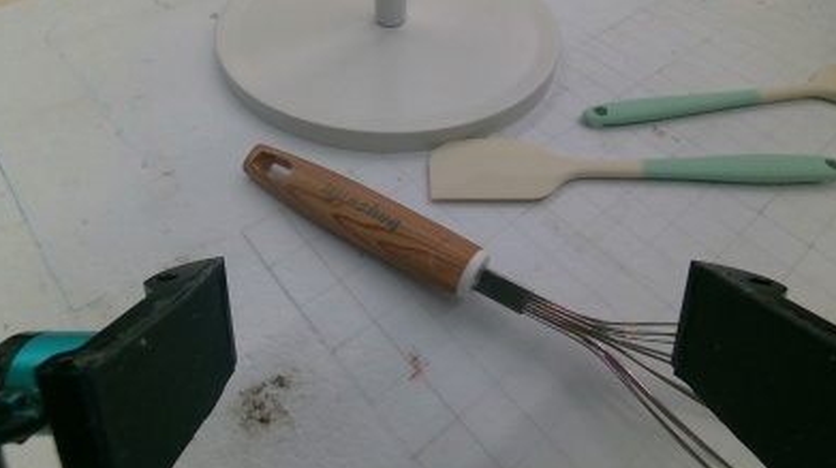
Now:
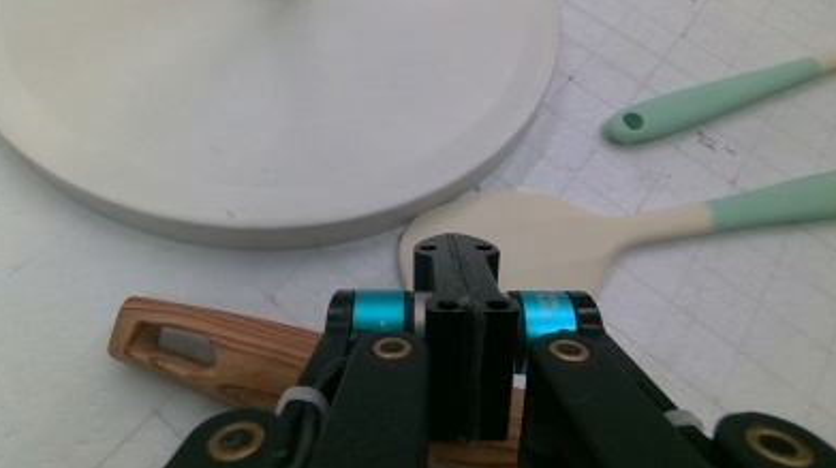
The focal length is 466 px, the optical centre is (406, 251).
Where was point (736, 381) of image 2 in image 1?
[640, 259]
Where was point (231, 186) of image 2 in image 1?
[340, 112]
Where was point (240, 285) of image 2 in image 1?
[335, 164]
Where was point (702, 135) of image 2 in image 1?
[656, 128]
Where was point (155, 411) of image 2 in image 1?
[280, 210]
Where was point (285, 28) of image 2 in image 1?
[385, 45]
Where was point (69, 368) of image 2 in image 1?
[241, 186]
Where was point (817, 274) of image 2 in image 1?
[723, 214]
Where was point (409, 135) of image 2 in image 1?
[446, 101]
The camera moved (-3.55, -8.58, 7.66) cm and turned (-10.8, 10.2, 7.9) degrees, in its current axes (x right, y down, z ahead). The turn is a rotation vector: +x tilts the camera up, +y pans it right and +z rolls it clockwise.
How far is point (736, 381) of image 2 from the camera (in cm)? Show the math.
Same point in image 1: (640, 259)
Lens distortion: small
Without the rotation = (640, 259) rotated by (10.8, -10.2, -7.9) degrees = (540, 148)
Shift in y = 148 - 381 = -233 px
Pixels from centre = 148 - 251 = -103 px
Depth = (focal length * move down - pixels from centre * move ahead) / shift = (466 * (-8.58) - (-103) * 7.66) / (-233) = (-3998.28 - (-788.98)) / (-233) = -3209.3 / (-233) = 13.8 cm
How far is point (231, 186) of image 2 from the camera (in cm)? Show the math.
Same point in image 1: (340, 112)
Lens distortion: small
Without the rotation = (340, 112) rotated by (10.8, -10.2, -7.9) degrees = (215, 18)
Shift in y = 18 - 186 = -168 px
Pixels from centre = 18 - 251 = -233 px
Depth = (focal length * move down - pixels from centre * move ahead) / shift = (466 * (-8.58) - (-233) * 7.66) / (-168) = (-3998.28 - (-1784.78)) / (-168) = -2213.5 / (-168) = 13.2 cm
